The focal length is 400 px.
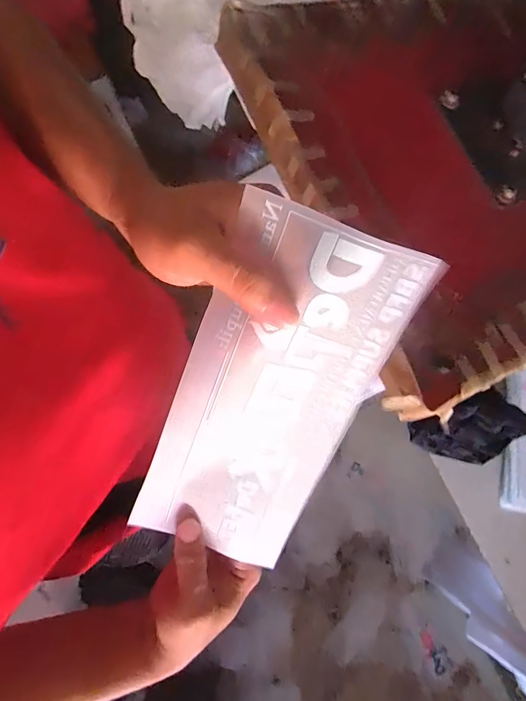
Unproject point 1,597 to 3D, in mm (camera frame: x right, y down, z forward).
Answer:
(-135, 128, 205)

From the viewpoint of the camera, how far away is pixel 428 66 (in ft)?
1.285

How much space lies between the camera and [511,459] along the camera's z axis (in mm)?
588

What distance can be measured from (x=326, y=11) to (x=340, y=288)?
1.192ft

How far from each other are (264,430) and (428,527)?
1255 mm

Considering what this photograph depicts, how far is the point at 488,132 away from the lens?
1.285 ft

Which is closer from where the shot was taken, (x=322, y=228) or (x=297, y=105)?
(x=322, y=228)

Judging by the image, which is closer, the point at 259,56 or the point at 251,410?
the point at 251,410

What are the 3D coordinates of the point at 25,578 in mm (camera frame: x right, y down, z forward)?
(-134, 128, 224)

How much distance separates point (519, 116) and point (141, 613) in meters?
0.556

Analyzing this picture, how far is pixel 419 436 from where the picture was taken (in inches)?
23.99

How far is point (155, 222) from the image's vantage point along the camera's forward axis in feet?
0.669

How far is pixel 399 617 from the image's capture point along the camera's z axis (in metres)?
1.255

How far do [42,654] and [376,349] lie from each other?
1.082 ft

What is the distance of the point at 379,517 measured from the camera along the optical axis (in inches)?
51.11

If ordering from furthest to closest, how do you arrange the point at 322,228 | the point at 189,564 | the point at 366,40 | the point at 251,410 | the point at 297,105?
the point at 366,40
the point at 297,105
the point at 189,564
the point at 251,410
the point at 322,228

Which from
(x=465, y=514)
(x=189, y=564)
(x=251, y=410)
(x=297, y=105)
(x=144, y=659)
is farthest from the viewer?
(x=465, y=514)

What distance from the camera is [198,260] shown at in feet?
0.619

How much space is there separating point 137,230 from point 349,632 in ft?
4.553

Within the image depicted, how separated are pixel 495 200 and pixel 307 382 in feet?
0.913

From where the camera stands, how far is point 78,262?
25.7 centimetres

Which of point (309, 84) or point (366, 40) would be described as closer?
point (309, 84)

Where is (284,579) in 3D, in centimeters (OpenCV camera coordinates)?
(6.5, 68.8, 119.5)
